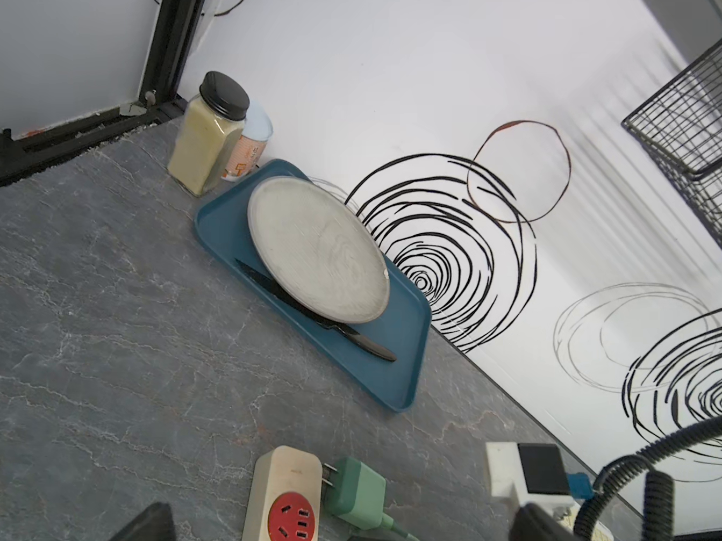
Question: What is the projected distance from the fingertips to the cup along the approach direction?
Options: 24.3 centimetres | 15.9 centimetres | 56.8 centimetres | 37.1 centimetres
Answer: 37.1 centimetres

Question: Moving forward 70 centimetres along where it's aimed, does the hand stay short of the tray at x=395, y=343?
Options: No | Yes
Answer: No

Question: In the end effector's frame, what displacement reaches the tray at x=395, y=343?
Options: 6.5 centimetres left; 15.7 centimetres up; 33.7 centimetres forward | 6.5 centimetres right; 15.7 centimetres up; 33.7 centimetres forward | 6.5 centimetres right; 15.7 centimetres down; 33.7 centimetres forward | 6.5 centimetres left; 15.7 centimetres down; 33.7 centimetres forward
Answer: 6.5 centimetres right; 15.7 centimetres down; 33.7 centimetres forward

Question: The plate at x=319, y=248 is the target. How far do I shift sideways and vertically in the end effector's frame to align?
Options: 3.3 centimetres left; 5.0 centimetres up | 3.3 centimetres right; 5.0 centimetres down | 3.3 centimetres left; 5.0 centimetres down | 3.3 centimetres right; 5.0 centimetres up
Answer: 3.3 centimetres left; 5.0 centimetres down

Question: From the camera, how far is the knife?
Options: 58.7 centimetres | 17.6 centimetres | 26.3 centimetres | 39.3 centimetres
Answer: 39.3 centimetres

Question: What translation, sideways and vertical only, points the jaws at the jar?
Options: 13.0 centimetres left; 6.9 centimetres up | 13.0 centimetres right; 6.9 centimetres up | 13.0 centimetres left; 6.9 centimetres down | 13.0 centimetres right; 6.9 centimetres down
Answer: 13.0 centimetres left; 6.9 centimetres up

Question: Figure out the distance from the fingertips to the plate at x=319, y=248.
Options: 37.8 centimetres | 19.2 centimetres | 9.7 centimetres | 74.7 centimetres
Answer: 37.8 centimetres

